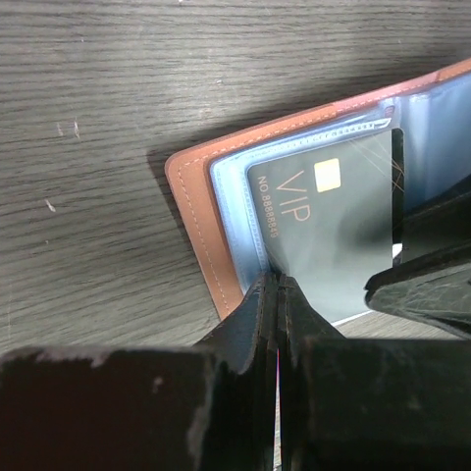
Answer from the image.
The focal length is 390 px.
the grey credit card - width	5 cm
closer to camera (the card holder near [188, 166] vs the grey credit card)	the card holder
